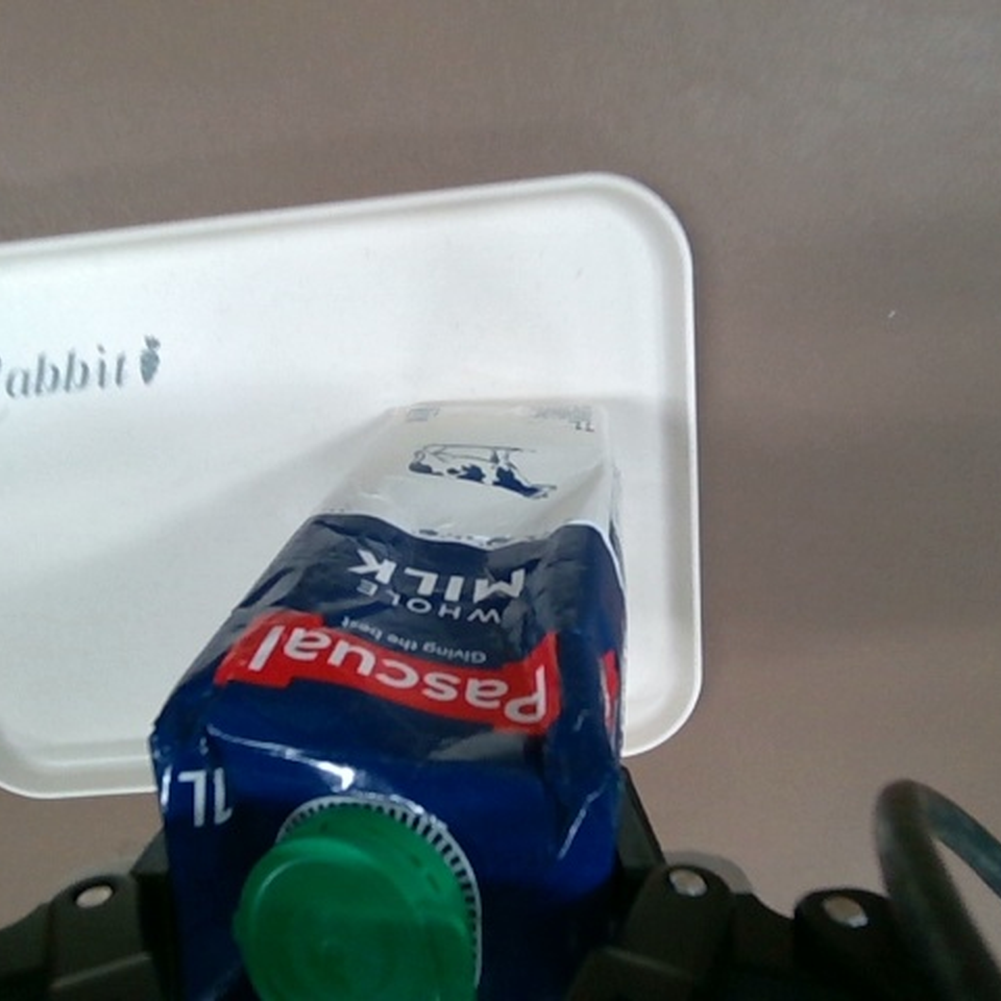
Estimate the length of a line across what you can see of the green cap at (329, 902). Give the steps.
True size ≈ 2.8 cm
Opposite edges: (240, 902), (466, 902)
Size in the image = 466 - 240 = 226 px
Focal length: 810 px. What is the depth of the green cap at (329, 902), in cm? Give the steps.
Distance = focal length * true size / size in the image = 810 * 2.8 / 226 = 10.0 cm
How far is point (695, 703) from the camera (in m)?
0.319
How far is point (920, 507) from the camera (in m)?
0.300
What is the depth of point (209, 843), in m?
0.110
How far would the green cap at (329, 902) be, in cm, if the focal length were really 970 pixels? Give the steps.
Distance = focal length * true size / size in the image = 970 * 2.8 / 226 = 12.0 cm
